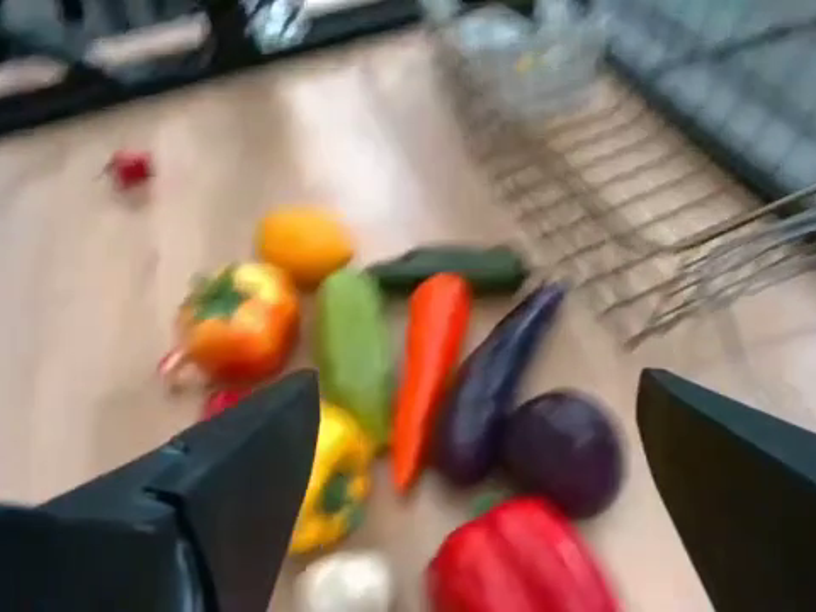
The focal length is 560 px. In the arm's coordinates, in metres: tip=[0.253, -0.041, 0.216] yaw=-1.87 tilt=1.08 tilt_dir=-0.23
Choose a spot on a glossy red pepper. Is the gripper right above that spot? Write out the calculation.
Glossy red pepper: at (514, 563)
Where the gripper would land: (505, 599)
Gap right in the image ≈ 0.005 m
Gap up in the image ≈ 0.014 m
Image right, in the arm's axes = (cos(yaw), sin(yaw)) = (cos(-1.87), sin(-1.87)) = (-0.295, -0.956)
Image up, in the arm's axes = (-sin(yaw), cos(yaw)) = (0.956, -0.295)
Move = gap right × image right + gap up × image up = 0.005 × (-0.295, -0.956) + 0.014 × (0.956, -0.295) = (0.012, -0.009) m
Goal = tip + move = (0.253, -0.041) + (0.012, -0.009) = (0.265, -0.050) m
Length of the move = √(0.012² + (-0.009)²) = 0.015 m
Lined up (within 0.02 m)? 0.015 < 0.02, so yes
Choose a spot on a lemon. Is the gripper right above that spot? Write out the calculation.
Lemon: at (301, 237)
Where the gripper would land: (505, 599)
Gap right in the image ≈ -0.135 m
Gap up in the image ≈ 0.263 m
Image right, in the arm's axes = (cos(yaw), sin(yaw)) = (cos(-1.87), sin(-1.87)) = (-0.295, -0.956)
Image up, in the arm's axes = (-sin(yaw), cos(yaw)) = (0.956, -0.295)
Move = gap right × image right + gap up × image up = -0.135 × (-0.295, -0.956) + 0.263 × (0.956, -0.295) = (0.291, 0.051) m
Goal = tip + move = (0.253, -0.041) + (0.291, 0.051) = (0.544, 0.010) m
Length of the move = √(0.291² + 0.051²) = 0.295 m
Lined up (within 0.02 m)? 0.295 ≥ 0.02, so no
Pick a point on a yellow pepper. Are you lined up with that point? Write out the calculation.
Yellow pepper: at (332, 509)
Where the gripper would land: (505, 599)
Gap right in the image ≈ -0.087 m
Gap up in the image ≈ 0.053 m
Image right, in the arm's axes = (cos(yaw), sin(yaw)) = (cos(-1.87), sin(-1.87)) = (-0.295, -0.956)
Image up, in the arm's axes = (-sin(yaw), cos(yaw)) = (0.956, -0.295)
Move = gap right × image right + gap up × image up = -0.087 × (-0.295, -0.956) + 0.053 × (0.956, -0.295) = (0.076, 0.068) m
Goal = tip + move = (0.253, -0.041) + (0.076, 0.068) = (0.329, 0.027) m
Length of the move = √(0.076² + 0.068²) = 0.102 m
Lined up (within 0.02 m)? 0.102 ≥ 0.02, so no
